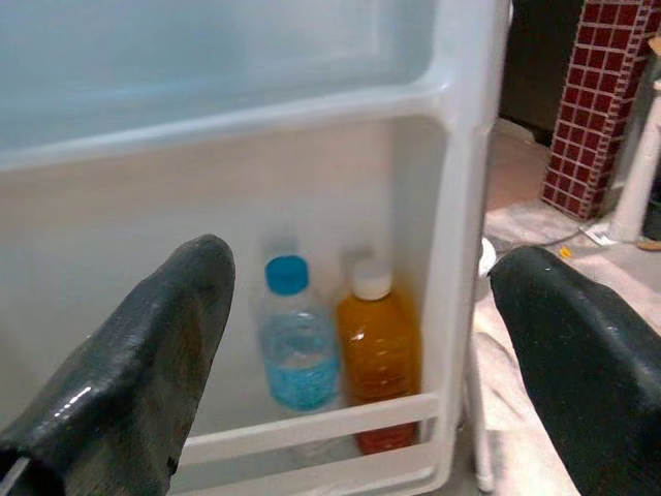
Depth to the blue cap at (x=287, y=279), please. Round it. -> 29 centimeters.
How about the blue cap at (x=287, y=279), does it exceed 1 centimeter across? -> Yep.
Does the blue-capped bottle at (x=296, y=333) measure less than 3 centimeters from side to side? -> Nope.
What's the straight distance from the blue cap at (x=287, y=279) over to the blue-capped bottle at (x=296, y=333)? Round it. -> 4 centimeters.
